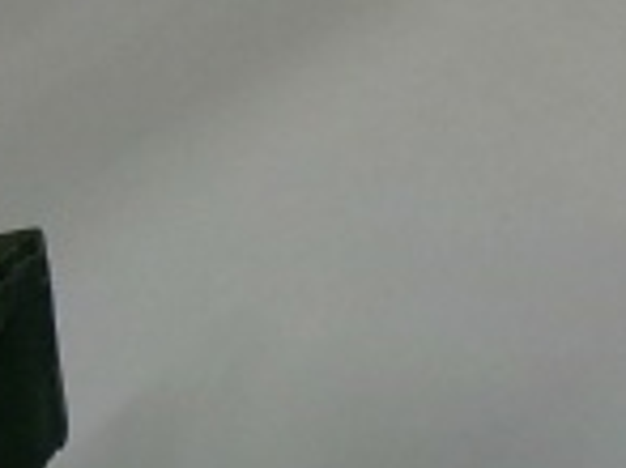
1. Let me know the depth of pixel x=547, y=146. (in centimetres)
~19.8 cm.
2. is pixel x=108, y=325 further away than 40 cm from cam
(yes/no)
No.
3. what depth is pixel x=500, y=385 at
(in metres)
~0.158 m.
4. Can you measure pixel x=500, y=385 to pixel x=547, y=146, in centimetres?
~6.3 cm.
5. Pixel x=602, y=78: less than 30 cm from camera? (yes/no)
Yes.
